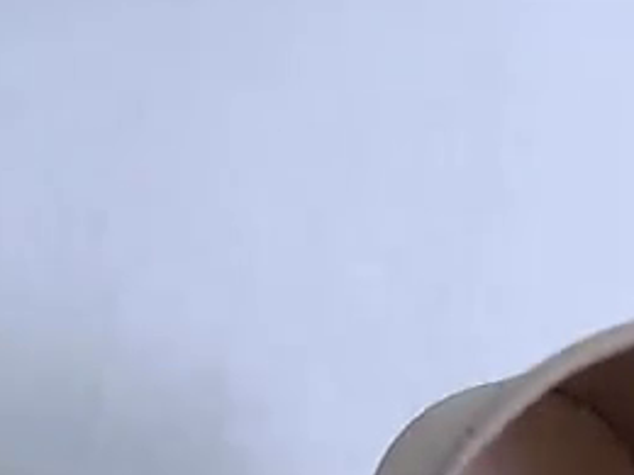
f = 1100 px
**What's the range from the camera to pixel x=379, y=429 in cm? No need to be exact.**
Around 32 cm.

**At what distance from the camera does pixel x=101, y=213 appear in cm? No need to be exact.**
About 34 cm from the camera.

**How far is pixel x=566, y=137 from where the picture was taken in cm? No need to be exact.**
Approximately 40 cm.

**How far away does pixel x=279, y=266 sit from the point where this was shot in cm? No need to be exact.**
That's 34 cm.

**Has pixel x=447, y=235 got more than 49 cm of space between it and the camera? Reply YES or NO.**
NO

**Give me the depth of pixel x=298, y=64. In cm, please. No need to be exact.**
Pixel x=298, y=64 sits about 39 cm away.

